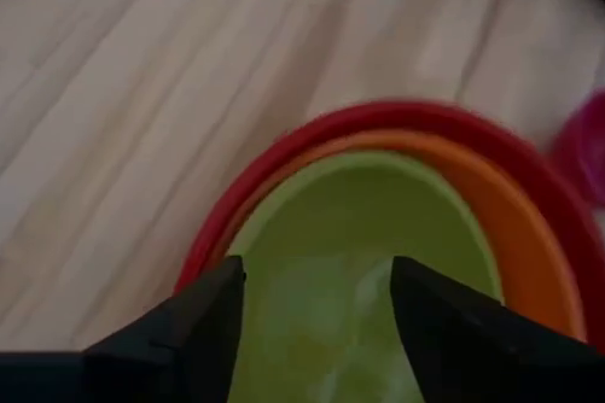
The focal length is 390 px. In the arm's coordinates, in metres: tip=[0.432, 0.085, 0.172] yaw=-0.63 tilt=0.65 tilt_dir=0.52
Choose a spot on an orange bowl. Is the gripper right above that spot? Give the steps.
Orange bowl: pixel (535, 272)
Spot straight below the gripper: (231, 291)
Offset right in the image ~ 0.174 m
Offset up in the image ~ 0.011 m
Image right, in the arm's axes = (cos(yaw), sin(yaw)) = (cos(-0.63), sin(-0.63)) = (0.808, -0.589)
Image up, in the arm's axes = (-sin(yaw), cos(yaw)) = (0.589, 0.808)
Move = offset right * image right + offset up * image up = 0.174 * (0.808, -0.589) + 0.011 * (0.589, 0.808) = (0.147, -0.094) m
Target = tip + move = (0.432, 0.085) + (0.147, -0.094) = (0.579, -0.009) m
Length of the move = sqrt(0.147**2 + (-0.094)**2) = 0.174 m
Lined up (within 0.02 m)? 0.174 >= 0.02, so no
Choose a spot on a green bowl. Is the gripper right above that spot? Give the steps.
Green bowl: pixel (366, 206)
Spot straight below the gripper: (231, 291)
Offset right in the image ~ 0.067 m
Offset up in the image ~ 0.048 m
Image right, in the arm's axes = (cos(yaw), sin(yaw)) = (cos(-0.63), sin(-0.63)) = (0.808, -0.589)
Image up, in the arm's axes = (-sin(yaw), cos(yaw)) = (0.589, 0.808)
Move = offset right * image right + offset up * image up = 0.067 * (0.808, -0.589) + 0.048 * (0.589, 0.808) = (0.082, -0.001) m
Target = tip + move = (0.432, 0.085) + (0.082, -0.001) = (0.514, 0.084) m
Length of the move = sqrt(0.082**2 + (-0.001)**2) = 0.082 m
Lined up (within 0.02 m)? 0.082 >= 0.02, so no
